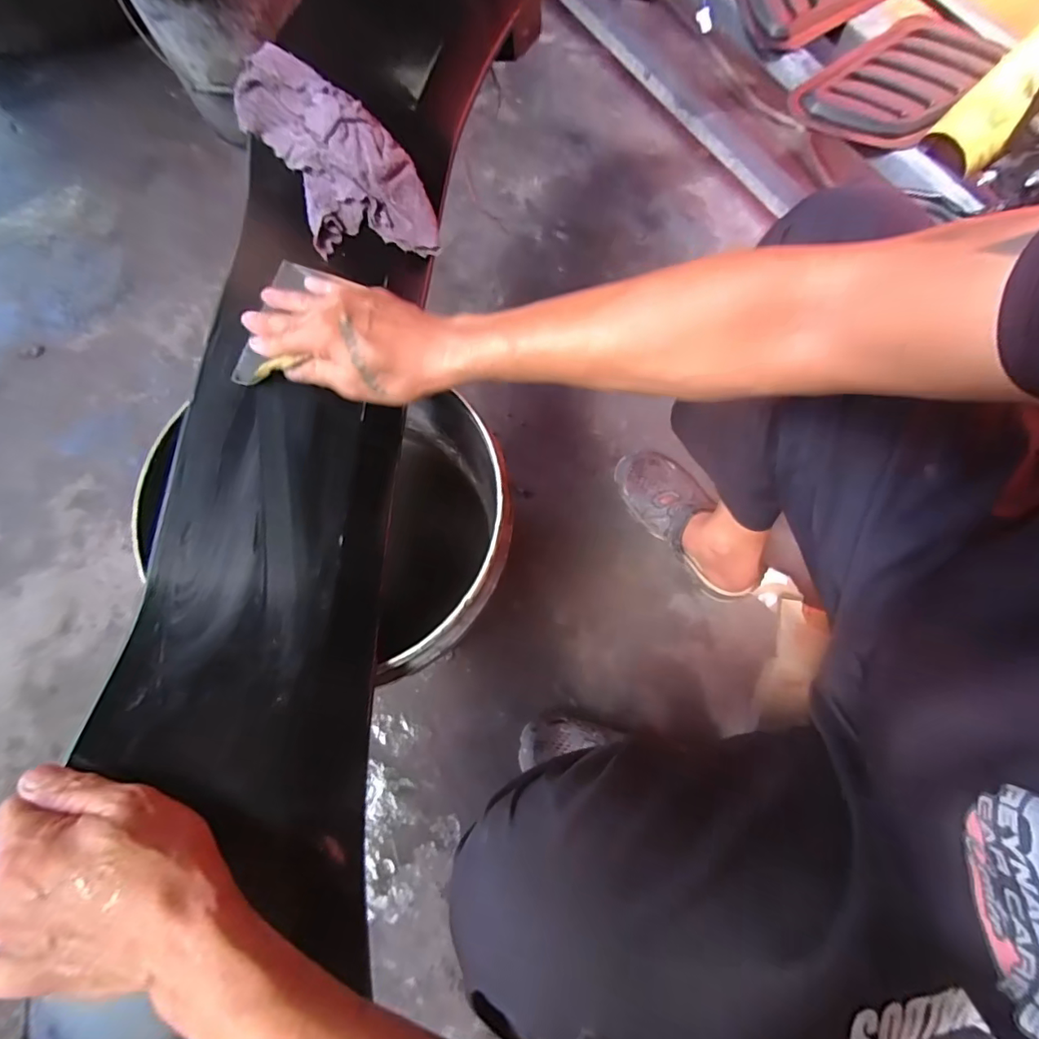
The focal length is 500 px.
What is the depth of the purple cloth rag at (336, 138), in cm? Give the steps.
Edge pixels: (273, 43), (401, 249)
Actual size ≈ 20.5 cm
Size in pixels = √((401 - 273)² + (249 - 43)²) = 243 px
Distance from the camera = focal length × actual size / size in pixels = 500 × 20.5 / 243 = 42.2 cm
